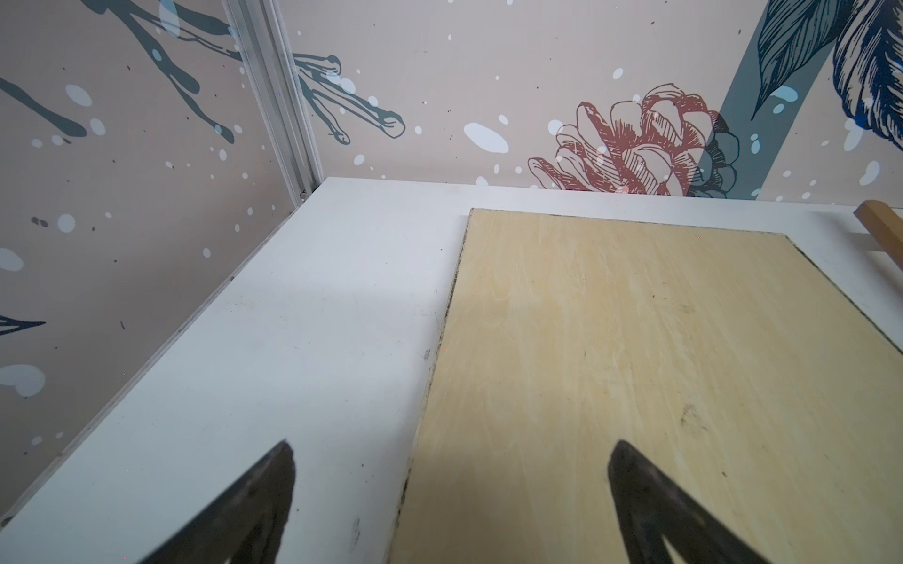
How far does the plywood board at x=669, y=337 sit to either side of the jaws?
Right by 0.150 m.

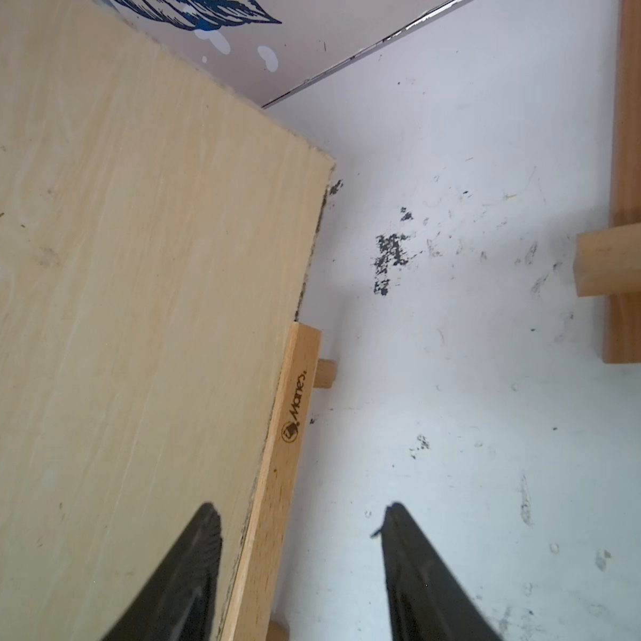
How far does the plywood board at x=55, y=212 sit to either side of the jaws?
Left by 0.111 m.

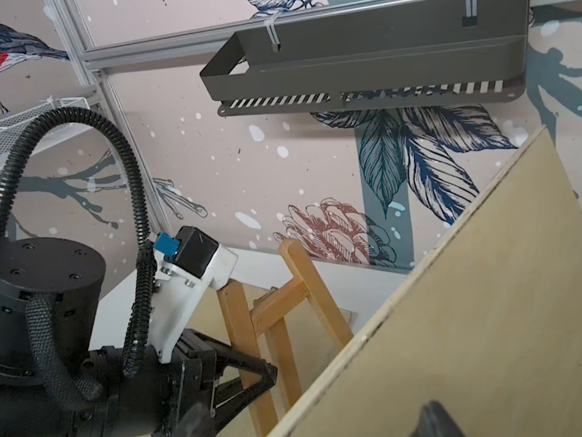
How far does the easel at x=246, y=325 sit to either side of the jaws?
Left by 0.059 m.

